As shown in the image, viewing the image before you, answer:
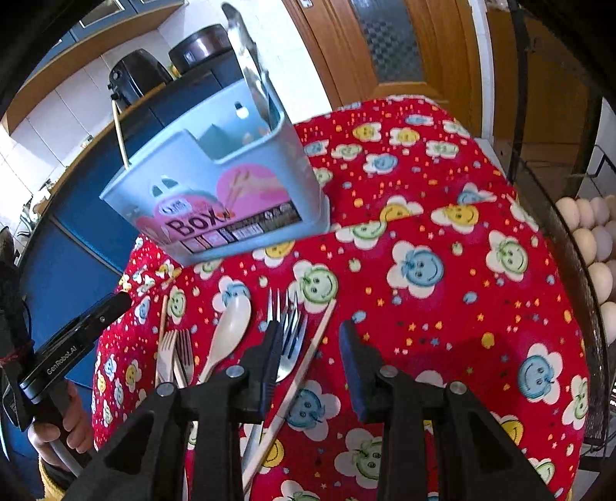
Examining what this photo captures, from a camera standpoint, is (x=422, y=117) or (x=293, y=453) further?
(x=422, y=117)

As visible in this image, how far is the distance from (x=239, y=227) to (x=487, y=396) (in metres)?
0.215

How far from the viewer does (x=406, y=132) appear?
0.240m

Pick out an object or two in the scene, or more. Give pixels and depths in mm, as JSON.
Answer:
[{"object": "chopstick", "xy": [309, 357], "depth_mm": 147}, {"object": "tabletop", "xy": [442, 301], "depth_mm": 131}, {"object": "blue box", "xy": [216, 192], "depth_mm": 157}]

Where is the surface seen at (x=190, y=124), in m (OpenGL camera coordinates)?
(-0.106, 0.128, -0.163)

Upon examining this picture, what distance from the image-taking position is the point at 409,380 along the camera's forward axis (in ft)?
0.232

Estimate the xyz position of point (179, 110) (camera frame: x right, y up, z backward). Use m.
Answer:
(-0.471, 0.572, -0.621)

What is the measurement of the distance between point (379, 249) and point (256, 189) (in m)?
0.097

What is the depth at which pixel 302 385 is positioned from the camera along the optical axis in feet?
0.462

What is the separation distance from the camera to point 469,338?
111mm

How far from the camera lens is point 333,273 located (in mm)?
168

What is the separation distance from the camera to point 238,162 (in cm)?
13.9

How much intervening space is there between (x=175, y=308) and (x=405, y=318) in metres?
0.212

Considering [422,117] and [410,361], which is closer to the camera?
[410,361]

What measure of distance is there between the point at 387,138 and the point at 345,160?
6.4cm

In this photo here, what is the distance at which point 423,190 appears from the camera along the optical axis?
0.188m

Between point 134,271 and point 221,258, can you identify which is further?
point 134,271

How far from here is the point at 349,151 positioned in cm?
26.3
